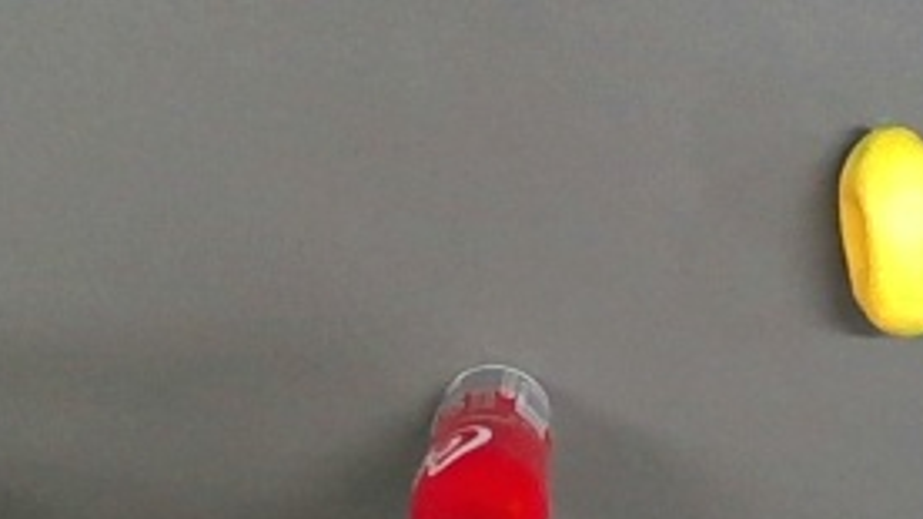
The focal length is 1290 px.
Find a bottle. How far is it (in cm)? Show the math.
Pixel: (479, 497)
Edge pixels: (413, 507), (550, 507)
Size in pixels = 550 - 413 = 137 px
Physical size ≈ 5.1 cm
Distance from the camera = focal length * physical size / size in pixels = 1290 * 5.1 / 137 = 48.0 cm
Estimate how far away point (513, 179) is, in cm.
55.1
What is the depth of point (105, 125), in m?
0.550
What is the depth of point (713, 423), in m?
0.579
